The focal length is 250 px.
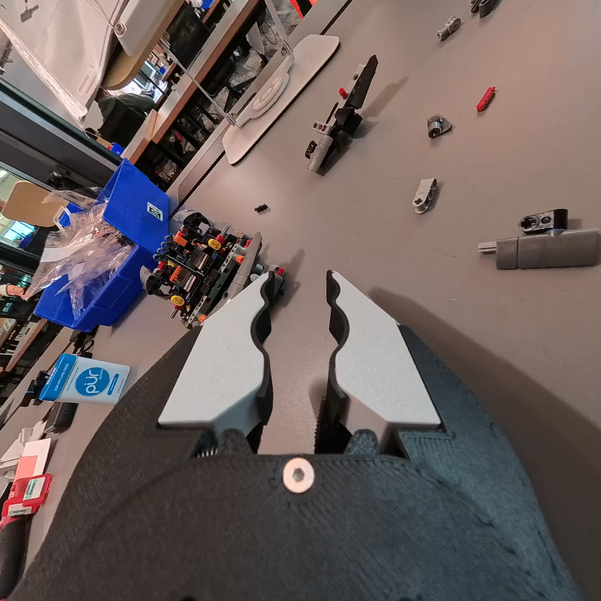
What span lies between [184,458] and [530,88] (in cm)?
24.8

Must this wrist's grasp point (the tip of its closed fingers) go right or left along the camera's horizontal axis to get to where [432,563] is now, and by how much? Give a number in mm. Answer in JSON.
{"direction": "right", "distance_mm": 20}

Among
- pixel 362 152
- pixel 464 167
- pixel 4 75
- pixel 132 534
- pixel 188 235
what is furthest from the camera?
pixel 4 75

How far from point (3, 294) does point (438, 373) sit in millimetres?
6769

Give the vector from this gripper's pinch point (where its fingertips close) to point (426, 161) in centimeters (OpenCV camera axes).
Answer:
(8.8, -8.1, 2.5)

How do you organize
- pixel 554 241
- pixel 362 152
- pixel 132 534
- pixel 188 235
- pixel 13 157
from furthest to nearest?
pixel 13 157 → pixel 188 235 → pixel 362 152 → pixel 554 241 → pixel 132 534

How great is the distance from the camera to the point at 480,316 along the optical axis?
0.396ft

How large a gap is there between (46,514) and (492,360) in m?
0.541

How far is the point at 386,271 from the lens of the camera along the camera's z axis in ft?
0.531

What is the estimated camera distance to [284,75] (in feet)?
1.326

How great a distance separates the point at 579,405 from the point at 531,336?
0.028 meters

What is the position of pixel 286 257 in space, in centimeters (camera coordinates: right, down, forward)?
(-1.3, -4.0, 23.1)

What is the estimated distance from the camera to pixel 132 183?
0.475m

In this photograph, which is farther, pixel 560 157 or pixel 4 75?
pixel 4 75

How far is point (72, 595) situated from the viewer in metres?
0.036

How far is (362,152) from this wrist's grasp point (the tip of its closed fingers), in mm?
146

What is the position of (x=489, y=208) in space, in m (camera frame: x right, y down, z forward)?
(0.103, -0.050, 0.138)

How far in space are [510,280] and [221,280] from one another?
205mm

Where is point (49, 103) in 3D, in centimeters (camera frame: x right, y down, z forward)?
(-379.2, -297.8, 381.1)

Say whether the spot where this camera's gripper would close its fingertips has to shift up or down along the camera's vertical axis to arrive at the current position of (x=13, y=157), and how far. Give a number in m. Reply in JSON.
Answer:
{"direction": "up", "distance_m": 0.320}

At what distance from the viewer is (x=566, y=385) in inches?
3.75

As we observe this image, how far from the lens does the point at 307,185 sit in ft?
0.841

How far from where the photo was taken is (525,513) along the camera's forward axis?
1.87 inches

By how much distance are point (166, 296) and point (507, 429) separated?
1.104 feet

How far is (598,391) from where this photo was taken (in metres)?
0.090

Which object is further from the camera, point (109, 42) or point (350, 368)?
point (109, 42)

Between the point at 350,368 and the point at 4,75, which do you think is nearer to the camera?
the point at 350,368
